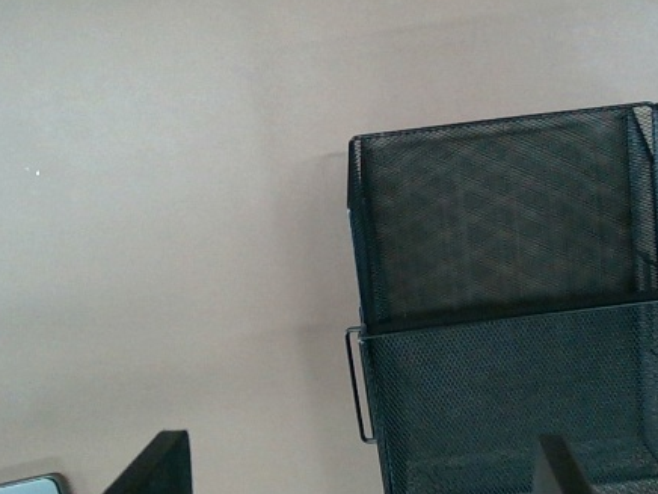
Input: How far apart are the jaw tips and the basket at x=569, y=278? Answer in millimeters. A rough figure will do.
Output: 416 mm
